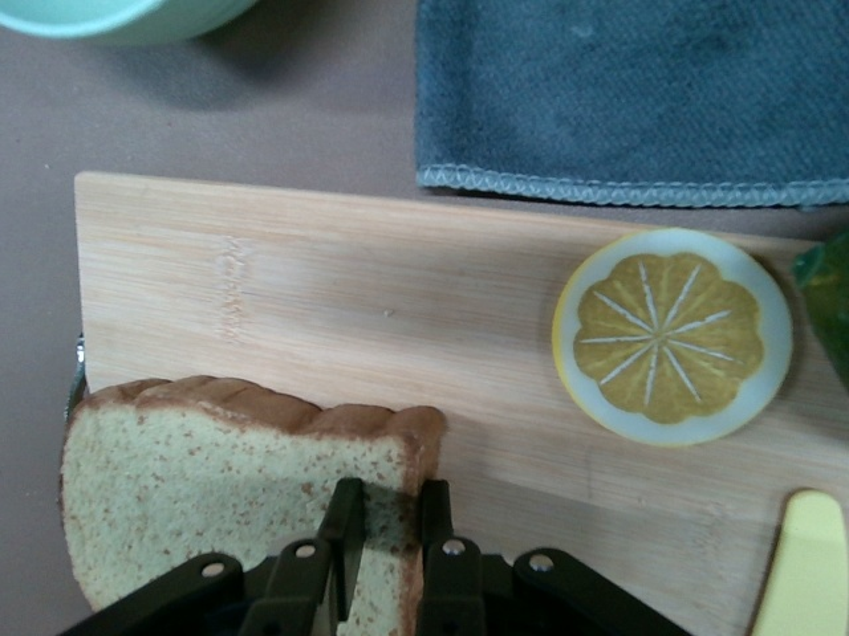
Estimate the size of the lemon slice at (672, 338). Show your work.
True size ≈ 5.8 cm
Edge pixels: (672, 229), (672, 444)
Apparent size = 444 − 229 = 215 px
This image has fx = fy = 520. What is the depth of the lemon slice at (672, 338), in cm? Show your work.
Depth = focal length × true size / apparent size = 520 × 5.8 / 215 = 14.0 cm
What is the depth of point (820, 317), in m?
0.099
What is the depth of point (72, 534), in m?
0.196
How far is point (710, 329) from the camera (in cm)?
13.1
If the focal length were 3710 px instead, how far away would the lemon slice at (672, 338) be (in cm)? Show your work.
Depth = focal length × true size / apparent size = 3710 × 5.8 / 215 = 100.1 cm
